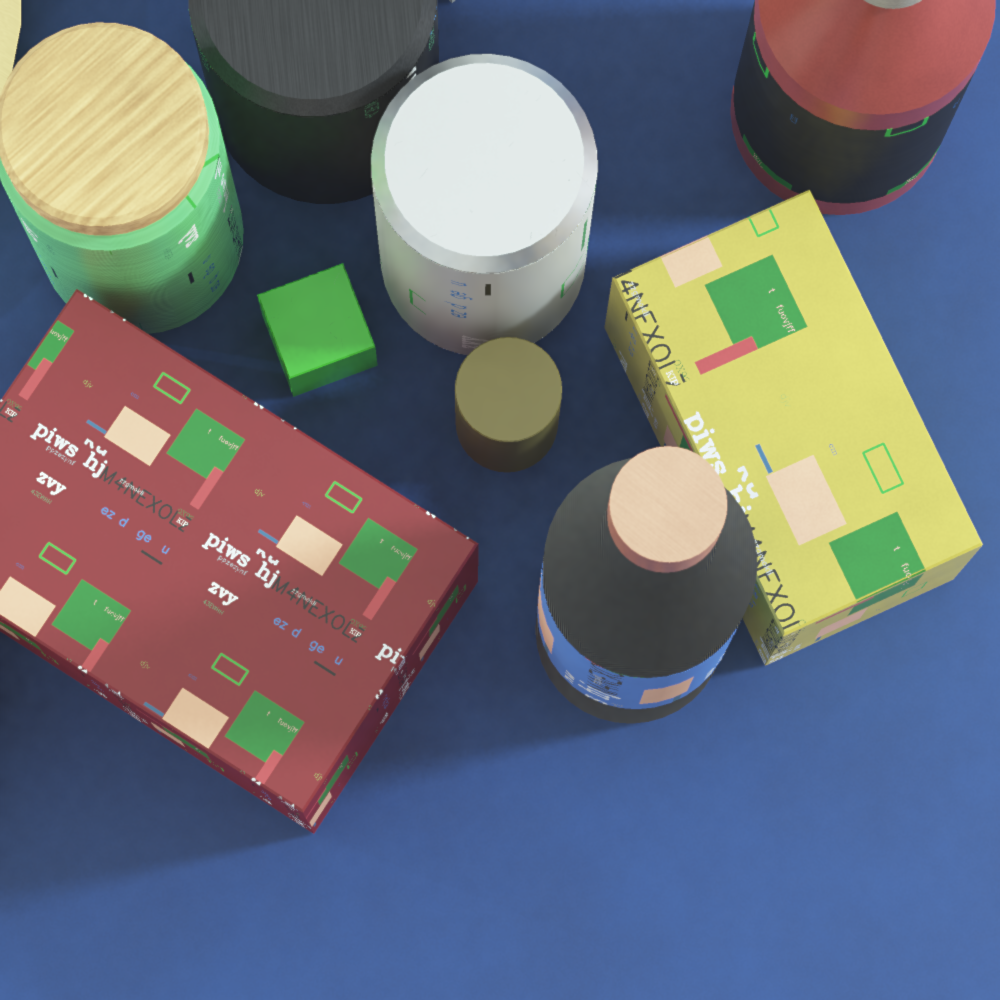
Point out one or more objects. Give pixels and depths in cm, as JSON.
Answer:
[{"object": "box", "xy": [212, 562], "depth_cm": 107.6}, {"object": "cylinder", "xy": [507, 404], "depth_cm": 110.9}]

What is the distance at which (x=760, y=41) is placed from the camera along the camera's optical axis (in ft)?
3.525

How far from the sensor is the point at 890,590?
3.587ft

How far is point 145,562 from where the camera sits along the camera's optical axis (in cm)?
107.6

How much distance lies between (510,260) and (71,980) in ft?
0.890

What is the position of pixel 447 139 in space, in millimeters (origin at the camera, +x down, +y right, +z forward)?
(-105, -15, 1052)

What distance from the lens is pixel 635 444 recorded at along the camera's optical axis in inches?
45.69

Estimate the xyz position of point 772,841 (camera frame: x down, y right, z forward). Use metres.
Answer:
(0.108, 0.086, 1.139)

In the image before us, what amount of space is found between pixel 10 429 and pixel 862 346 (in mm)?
258

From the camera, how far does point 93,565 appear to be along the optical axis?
3.529 ft

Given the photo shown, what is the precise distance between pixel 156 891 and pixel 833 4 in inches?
13.69

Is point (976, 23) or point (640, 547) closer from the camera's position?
point (640, 547)

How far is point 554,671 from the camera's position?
1119mm

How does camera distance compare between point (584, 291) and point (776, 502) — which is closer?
point (776, 502)

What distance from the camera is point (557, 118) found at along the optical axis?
3.455 ft

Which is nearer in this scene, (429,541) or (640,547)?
(640,547)

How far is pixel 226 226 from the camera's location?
111.2 cm

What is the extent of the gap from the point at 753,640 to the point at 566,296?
12.5 cm
